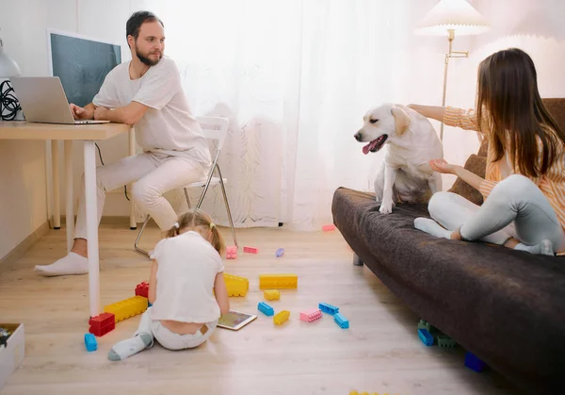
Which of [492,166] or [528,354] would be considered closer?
[528,354]

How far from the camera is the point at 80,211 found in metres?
2.60

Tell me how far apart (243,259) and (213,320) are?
116 centimetres

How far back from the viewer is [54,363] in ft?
5.77

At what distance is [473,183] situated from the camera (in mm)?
2080

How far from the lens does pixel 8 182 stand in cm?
273

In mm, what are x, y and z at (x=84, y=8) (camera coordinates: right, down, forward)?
(-1222, -1167, 3365)

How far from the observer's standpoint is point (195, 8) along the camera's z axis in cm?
337

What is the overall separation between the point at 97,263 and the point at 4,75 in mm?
897

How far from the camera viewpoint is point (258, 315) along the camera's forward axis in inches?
87.4

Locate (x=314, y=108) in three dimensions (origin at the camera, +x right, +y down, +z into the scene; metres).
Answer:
(0.21, -0.58, 3.57)

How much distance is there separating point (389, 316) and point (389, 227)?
1.25 ft

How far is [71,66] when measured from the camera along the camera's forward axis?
108 inches

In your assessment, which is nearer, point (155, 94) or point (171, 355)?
point (171, 355)

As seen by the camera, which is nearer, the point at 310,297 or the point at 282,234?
the point at 310,297

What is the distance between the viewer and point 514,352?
50.6 inches

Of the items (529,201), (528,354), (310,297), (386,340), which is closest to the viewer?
(528,354)

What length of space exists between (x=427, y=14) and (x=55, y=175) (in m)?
2.44

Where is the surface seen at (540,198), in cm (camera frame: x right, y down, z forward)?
(79, 0, 166)

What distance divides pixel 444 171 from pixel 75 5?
2.50 meters

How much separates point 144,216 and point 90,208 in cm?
161

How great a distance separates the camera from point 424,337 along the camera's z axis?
1.97 m

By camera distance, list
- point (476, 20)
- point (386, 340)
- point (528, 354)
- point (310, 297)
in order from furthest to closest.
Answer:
point (476, 20)
point (310, 297)
point (386, 340)
point (528, 354)
